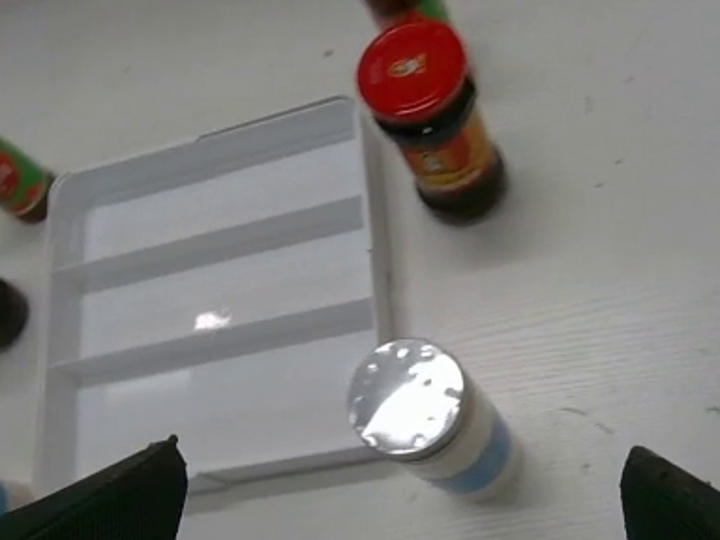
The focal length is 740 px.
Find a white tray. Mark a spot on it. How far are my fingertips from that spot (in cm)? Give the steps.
Where the fingertips would meet: at (400, 460), depth ~ 14.9 cm
White tray: at (220, 282), depth ~ 56.7 cm
Ahead = object depth - fingertip depth = 56.7 - 14.9 = 41.8 cm
Right of the fingertips ~ -15.7 cm
Down from the fingertips ~ -9.1 cm
Distance = sqrt(ahead**2 + right**2 + down**2) = sqrt(41.8**2 + (-15.7)**2 + (-9.1)**2) = 45.6 cm
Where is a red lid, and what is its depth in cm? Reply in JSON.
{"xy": [413, 68], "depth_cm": 40.8}
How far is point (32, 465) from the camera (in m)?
0.58
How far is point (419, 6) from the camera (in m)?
0.50
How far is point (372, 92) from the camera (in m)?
0.41
